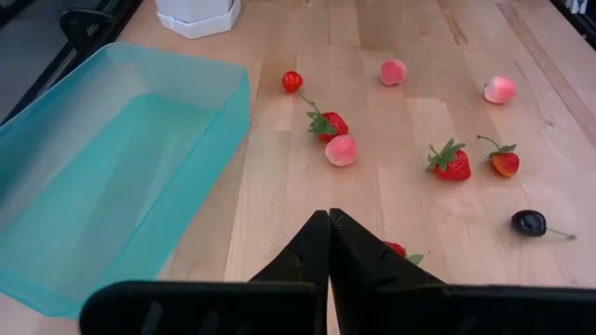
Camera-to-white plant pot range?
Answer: About 18 inches.
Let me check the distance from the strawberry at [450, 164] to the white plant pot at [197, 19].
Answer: About 16 inches.
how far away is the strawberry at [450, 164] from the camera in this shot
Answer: About 11 inches.
